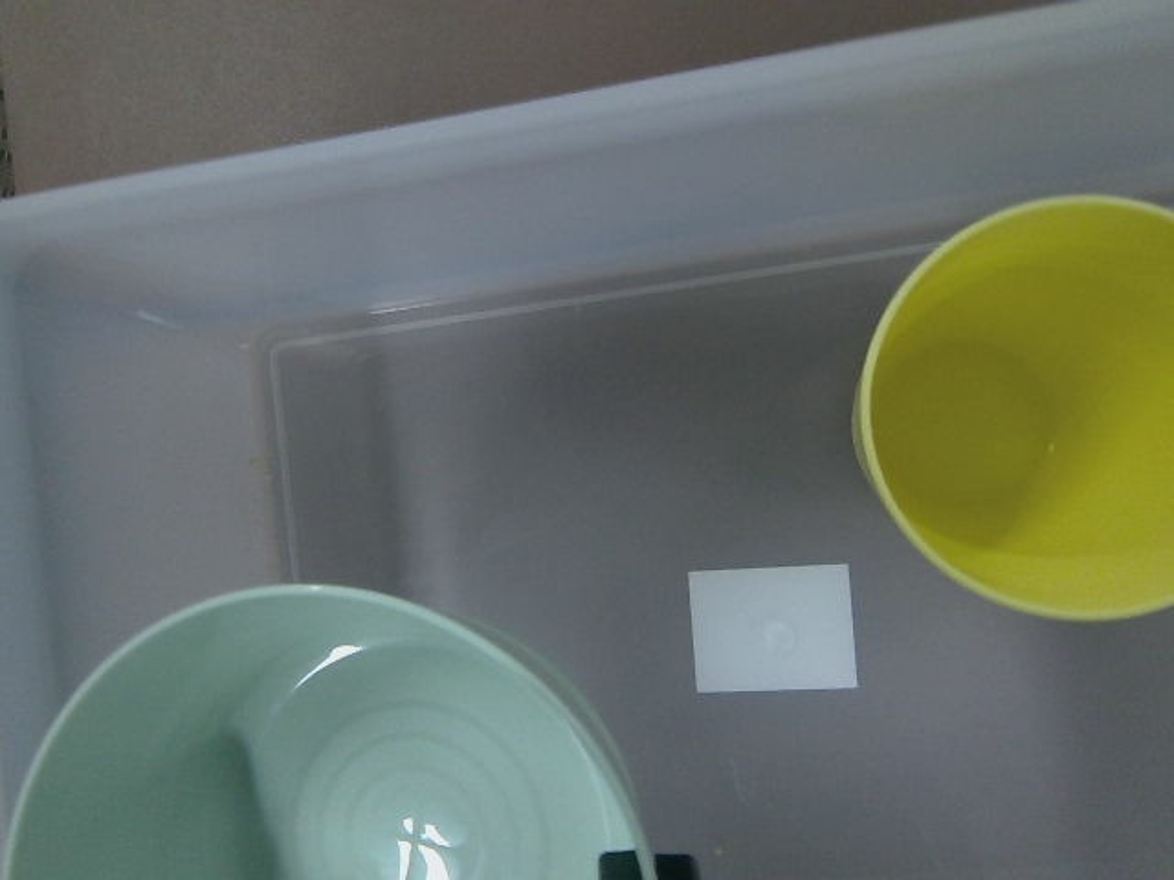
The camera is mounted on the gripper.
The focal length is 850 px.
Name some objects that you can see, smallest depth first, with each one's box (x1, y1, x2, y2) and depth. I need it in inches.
1. yellow cup: [853, 196, 1174, 620], 9.2 in
2. white square paper: [688, 565, 858, 693], 9.6 in
3. clear plastic bin: [0, 2, 1174, 880], 10.0 in

